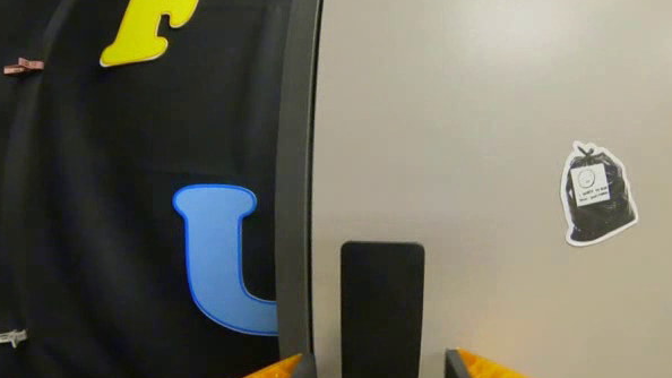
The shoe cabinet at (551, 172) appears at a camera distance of 188 millimeters.
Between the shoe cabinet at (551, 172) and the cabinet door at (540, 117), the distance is 39 millimeters.
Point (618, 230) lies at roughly 175 millimeters from the camera.
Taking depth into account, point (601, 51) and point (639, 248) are 140 millimeters apart.
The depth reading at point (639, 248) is 155 millimeters.
